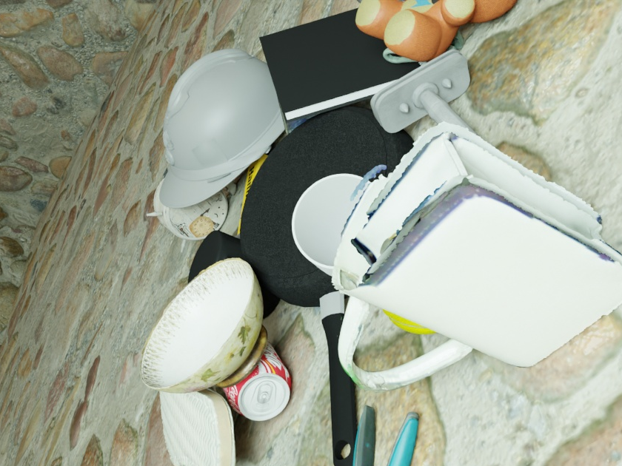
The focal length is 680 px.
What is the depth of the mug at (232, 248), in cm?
76.0
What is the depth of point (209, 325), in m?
0.603
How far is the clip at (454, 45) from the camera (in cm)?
64.3
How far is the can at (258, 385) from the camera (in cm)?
68.8
